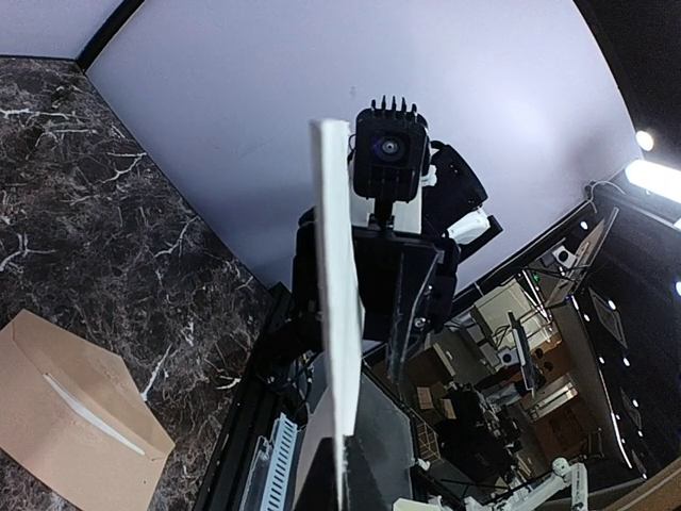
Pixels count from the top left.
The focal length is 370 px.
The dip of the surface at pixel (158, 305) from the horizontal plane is 0°.
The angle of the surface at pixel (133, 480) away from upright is 87°.
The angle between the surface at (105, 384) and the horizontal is 59°.
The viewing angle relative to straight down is 75°.
